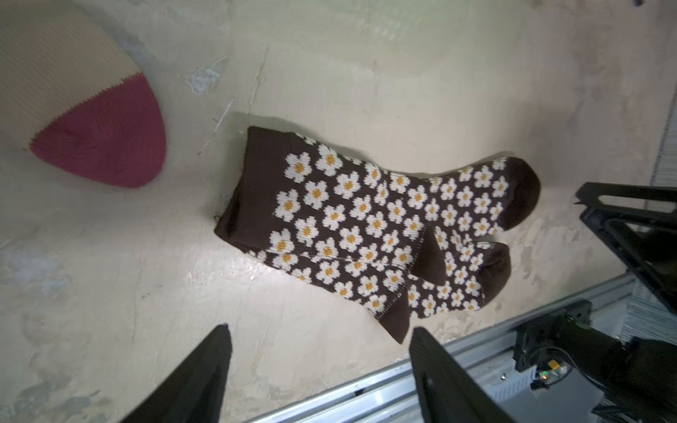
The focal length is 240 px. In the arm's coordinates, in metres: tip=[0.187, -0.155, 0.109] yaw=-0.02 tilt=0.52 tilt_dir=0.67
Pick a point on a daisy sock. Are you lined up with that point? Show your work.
Daisy sock: at (78, 103)
Spot straight below the gripper: (279, 262)
Offset right in the picture ≈ -0.094 m
Offset up in the picture ≈ 0.091 m
Picture right, in the arm's axes = (cos(yaw), sin(yaw)) = (cos(-0.02), sin(-0.02)) = (1.000, -0.020)
Picture up, in the arm's axes = (-sin(yaw), cos(yaw)) = (0.020, 1.000)
Move = offset right * picture right + offset up * picture up = -0.094 * (1.000, -0.020) + 0.091 * (0.020, 1.000) = (-0.092, 0.093) m
Target = tip + move = (0.187, -0.155) + (-0.092, 0.093) = (0.095, -0.062) m
Length of the move = sqrt((-0.092)^2 + 0.093^2) = 0.131 m
Lined up (within 0.02 m)? 0.131 >= 0.02, so no
